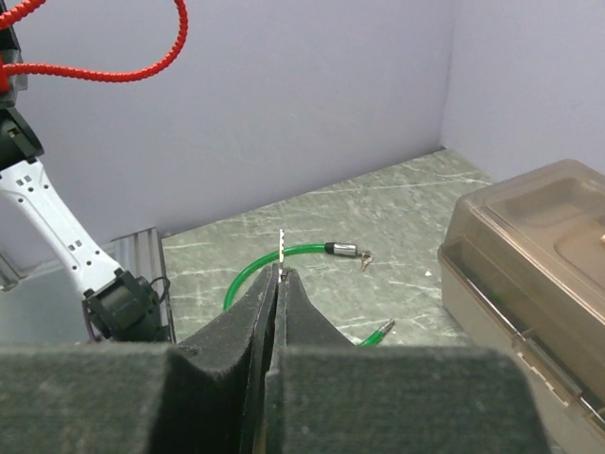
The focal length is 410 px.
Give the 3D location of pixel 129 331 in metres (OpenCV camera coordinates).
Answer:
(-0.253, 0.152, 0.592)

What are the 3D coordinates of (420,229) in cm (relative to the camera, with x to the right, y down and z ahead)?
(22.7, 0.5, 79.5)

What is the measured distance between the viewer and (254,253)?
0.80m

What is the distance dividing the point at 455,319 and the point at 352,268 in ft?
0.63

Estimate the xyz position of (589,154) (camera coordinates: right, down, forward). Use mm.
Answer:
(460, -116, 658)

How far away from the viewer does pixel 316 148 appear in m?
0.91

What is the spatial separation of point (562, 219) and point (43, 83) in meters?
0.77

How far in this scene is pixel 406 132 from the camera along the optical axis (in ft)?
3.21

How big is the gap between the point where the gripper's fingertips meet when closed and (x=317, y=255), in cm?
62.6

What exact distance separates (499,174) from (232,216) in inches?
23.08

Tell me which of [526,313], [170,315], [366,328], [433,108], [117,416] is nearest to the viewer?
[117,416]

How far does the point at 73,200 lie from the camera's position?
78.4cm

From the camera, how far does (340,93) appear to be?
85.4 cm

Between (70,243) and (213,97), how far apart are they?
374mm

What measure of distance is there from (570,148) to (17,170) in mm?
833

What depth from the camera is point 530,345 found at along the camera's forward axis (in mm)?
459

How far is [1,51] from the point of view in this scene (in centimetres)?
23.3

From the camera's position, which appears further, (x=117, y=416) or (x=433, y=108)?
(x=433, y=108)

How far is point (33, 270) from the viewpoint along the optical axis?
2.694 ft

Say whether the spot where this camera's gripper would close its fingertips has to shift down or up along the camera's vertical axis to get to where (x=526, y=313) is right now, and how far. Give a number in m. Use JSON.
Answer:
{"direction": "down", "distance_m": 0.081}

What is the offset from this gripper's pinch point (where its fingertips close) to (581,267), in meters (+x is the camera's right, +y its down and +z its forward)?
(0.293, 0.023, 0.271)

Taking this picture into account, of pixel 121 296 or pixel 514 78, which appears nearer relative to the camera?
pixel 121 296

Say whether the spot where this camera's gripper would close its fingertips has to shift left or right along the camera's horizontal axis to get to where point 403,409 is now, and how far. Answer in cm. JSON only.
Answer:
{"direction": "right", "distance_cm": 1.6}

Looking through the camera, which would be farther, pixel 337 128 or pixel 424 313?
pixel 337 128

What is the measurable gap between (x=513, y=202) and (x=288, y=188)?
0.54 m

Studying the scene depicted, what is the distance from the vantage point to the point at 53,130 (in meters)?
0.70

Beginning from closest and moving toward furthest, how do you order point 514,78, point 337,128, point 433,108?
point 514,78 → point 337,128 → point 433,108
